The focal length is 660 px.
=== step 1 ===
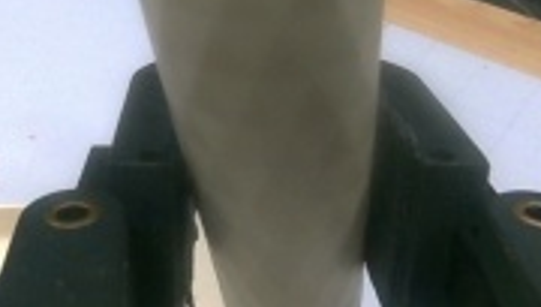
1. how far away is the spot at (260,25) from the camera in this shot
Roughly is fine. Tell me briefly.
The depth is 2 inches.
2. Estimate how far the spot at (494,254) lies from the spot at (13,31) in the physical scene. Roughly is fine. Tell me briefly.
approx 14 inches
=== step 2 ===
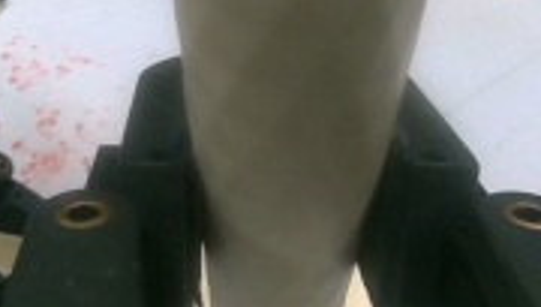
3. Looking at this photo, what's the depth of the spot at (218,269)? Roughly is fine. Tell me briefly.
Estimated at 4 inches.
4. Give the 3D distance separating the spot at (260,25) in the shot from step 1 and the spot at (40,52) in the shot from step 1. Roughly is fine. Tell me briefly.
I'd say 13 inches.
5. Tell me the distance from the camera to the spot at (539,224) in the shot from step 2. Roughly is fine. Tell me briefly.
3 inches or so.
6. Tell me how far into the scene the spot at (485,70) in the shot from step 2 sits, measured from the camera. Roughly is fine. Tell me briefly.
Roughly 14 inches from the viewpoint.
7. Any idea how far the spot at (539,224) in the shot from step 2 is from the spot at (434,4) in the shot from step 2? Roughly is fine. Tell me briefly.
Around 14 inches, point to point.
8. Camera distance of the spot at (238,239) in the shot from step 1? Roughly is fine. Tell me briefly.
It's 3 inches away.
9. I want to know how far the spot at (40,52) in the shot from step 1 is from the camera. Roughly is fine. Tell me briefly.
Estimated at 14 inches.
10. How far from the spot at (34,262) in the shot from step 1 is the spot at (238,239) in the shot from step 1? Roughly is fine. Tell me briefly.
Close to 1 inch.
